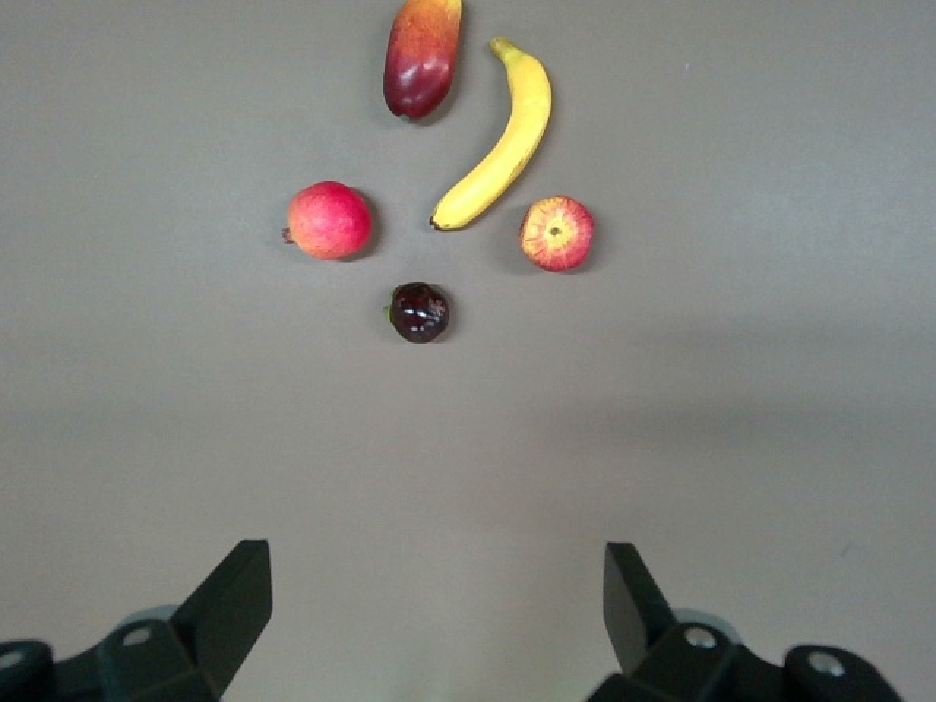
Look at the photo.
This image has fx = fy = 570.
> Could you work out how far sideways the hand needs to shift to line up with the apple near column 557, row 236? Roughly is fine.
Lining my fingers up with the apple near column 557, row 236 takes a sideways move of 9 cm to the right.
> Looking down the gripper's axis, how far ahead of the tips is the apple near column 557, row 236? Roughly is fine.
Looking down the gripper's axis, the fingertips are behind the apple near column 557, row 236 by 36 cm.
